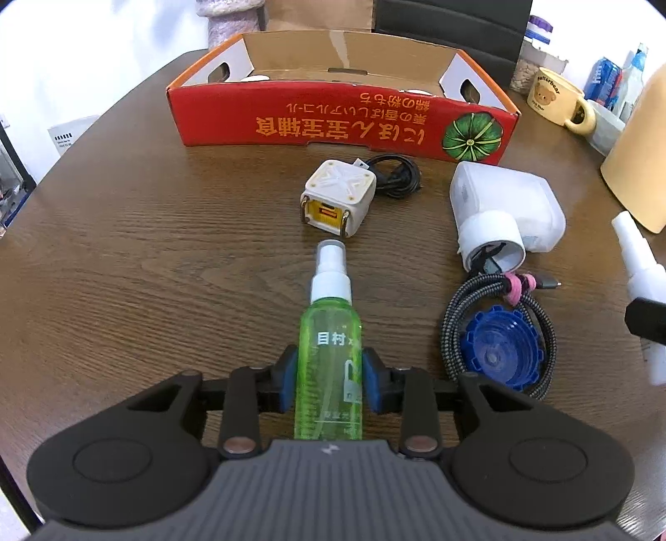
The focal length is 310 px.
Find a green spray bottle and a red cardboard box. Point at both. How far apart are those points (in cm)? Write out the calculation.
Green spray bottle: pixel (329, 408), depth ≈ 12.2 cm
Red cardboard box: pixel (382, 93), depth ≈ 21.9 cm
Offset in the image plane ≈ 21.0 cm
Depth offset = 21.9 - 12.2 = 9.7 cm
Straight-line distance = √(offset in the image plane² + depth offset²) = √(21.0² + 9.7²) = 23.1 cm
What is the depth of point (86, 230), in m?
0.220
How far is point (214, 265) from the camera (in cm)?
20.2
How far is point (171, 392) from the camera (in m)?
0.082
